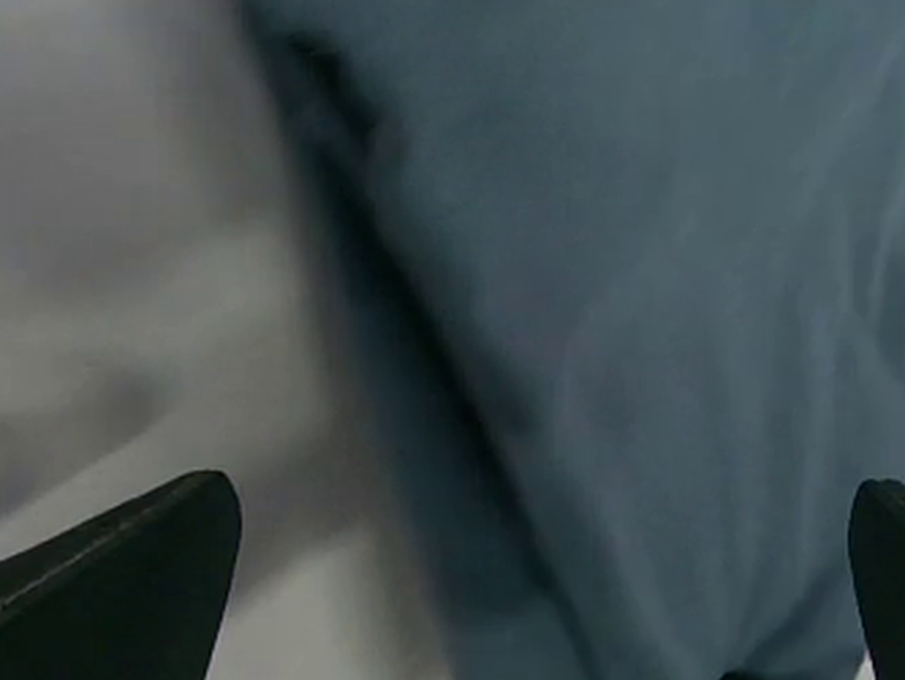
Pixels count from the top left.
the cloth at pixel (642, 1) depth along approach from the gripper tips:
7.5 cm
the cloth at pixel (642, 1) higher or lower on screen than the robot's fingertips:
higher
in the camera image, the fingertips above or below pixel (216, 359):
below
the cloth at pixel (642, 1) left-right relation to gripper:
right
